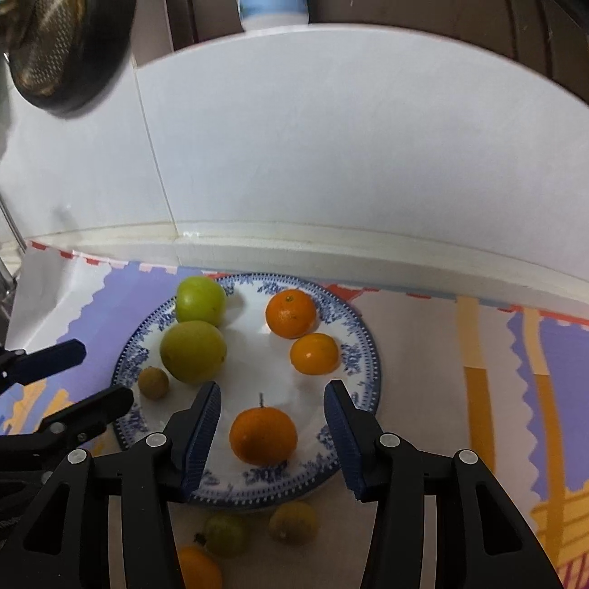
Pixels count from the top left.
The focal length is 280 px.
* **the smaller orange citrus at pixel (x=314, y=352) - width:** 3.8 cm.
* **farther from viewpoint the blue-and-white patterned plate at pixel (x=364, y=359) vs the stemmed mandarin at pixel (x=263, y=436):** The blue-and-white patterned plate.
